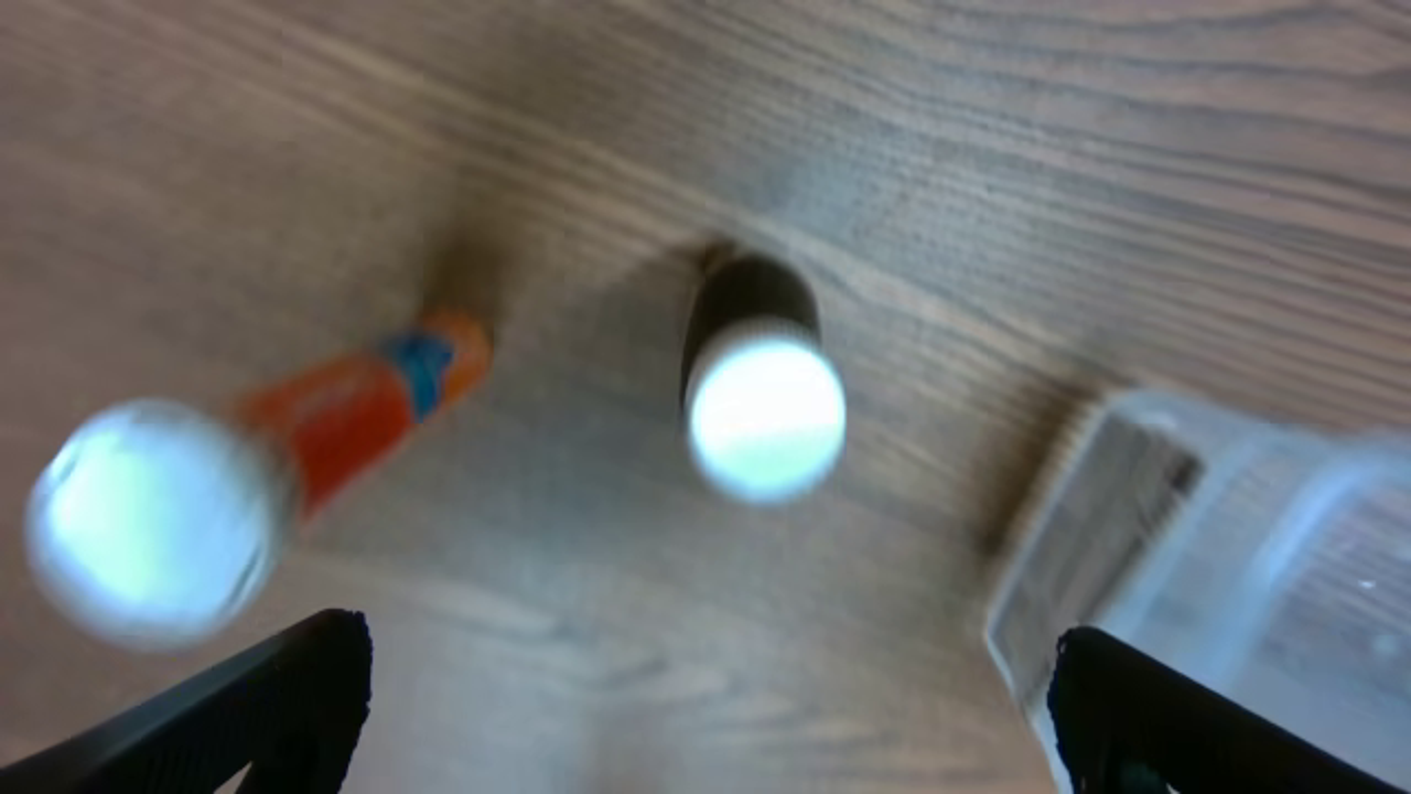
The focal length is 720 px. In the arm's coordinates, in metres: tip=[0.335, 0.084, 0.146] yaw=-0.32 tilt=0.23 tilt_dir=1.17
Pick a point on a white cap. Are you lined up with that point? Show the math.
White cap: at (766, 404)
Where the gripper would land: (698, 396)
Gap right in the image ≈ 0.011 m
Gap up in the image ≈ 0.025 m
Image right, in the arm's axes = (cos(yaw), sin(yaw)) = (cos(-0.32), sin(-0.32)) = (0.949, -0.315)
Image up, in the arm's axes = (-sin(yaw), cos(yaw)) = (0.315, 0.949)
Move = gap right · image right + gap up · image up = 0.011 · (0.949, -0.315) + 0.025 · (0.315, 0.949) = (0.018, 0.020) m
Target = tip + move = (0.335, 0.084) + (0.018, 0.020) = (0.353, 0.104) m
Length of the move = √(0.018² + 0.020²) = 0.027 m
Lined up (within 0.02 m)? 0.027 ≥ 0.02, so no
